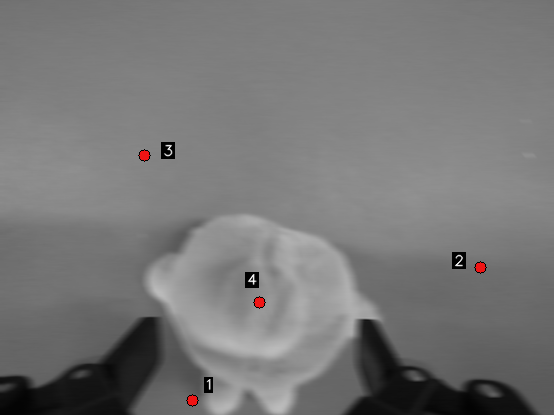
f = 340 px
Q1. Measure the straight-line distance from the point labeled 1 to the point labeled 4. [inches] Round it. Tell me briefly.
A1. Looks like 3 inches.

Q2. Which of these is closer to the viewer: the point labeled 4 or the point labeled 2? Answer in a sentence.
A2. The point labeled 4 is closer.

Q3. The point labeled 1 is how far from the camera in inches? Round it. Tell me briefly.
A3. 8 inches.

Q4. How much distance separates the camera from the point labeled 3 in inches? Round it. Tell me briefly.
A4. Estimated at 8 inches.

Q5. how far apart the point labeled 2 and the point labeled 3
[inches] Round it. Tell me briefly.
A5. Best guess: 9 inches.

